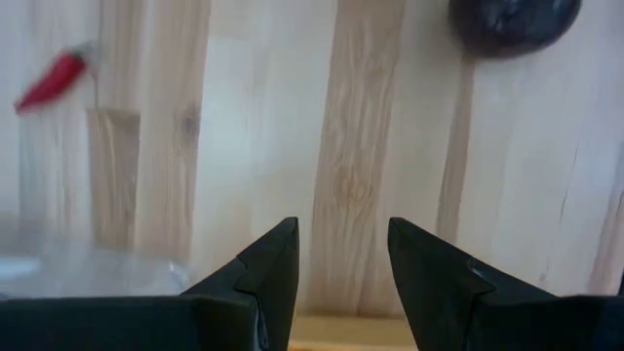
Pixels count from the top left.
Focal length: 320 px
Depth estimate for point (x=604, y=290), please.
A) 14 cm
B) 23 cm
B
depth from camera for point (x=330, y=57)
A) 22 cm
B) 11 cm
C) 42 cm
A
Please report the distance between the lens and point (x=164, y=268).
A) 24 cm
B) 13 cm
A
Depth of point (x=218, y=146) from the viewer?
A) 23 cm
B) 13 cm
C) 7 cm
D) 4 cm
A
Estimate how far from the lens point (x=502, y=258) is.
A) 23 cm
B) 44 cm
A
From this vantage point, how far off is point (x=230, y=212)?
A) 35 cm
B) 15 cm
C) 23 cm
C
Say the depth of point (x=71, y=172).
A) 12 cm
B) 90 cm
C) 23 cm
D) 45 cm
C
